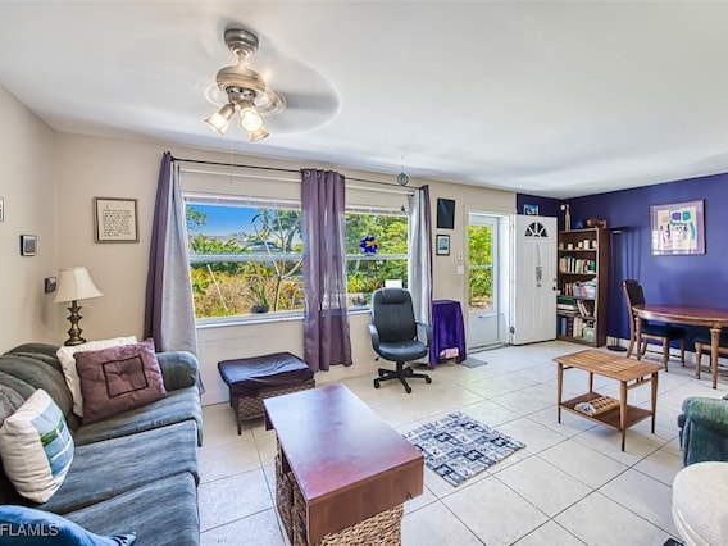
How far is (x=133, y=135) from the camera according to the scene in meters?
2.87

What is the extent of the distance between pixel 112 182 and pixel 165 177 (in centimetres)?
40

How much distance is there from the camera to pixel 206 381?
3292 millimetres

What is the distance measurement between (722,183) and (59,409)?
636 centimetres

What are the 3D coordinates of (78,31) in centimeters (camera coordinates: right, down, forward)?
(-126, -107, 160)

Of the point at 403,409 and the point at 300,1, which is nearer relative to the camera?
the point at 300,1

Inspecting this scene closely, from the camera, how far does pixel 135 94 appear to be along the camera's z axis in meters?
2.17

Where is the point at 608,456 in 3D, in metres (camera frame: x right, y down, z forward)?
(1.65, 1.24, 2.25)

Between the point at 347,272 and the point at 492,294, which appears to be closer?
the point at 347,272

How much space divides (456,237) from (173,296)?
335cm

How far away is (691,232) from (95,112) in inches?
245

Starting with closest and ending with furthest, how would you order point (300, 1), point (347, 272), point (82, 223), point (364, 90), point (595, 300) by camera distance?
1. point (300, 1)
2. point (364, 90)
3. point (82, 223)
4. point (347, 272)
5. point (595, 300)

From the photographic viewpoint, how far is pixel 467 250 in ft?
15.5

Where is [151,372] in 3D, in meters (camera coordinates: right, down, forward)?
(-1.36, 0.64, 2.30)

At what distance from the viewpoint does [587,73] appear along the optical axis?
1833mm

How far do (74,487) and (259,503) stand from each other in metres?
0.88

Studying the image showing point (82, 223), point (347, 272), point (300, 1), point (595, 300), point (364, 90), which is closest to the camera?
point (300, 1)

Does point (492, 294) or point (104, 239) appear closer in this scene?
point (104, 239)

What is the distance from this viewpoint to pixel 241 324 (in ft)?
11.2

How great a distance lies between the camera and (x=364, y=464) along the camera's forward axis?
56.4 inches

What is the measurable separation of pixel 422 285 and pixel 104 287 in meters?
3.11

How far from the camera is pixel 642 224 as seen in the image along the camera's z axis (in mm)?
4681

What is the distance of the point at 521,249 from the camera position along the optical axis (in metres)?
5.09
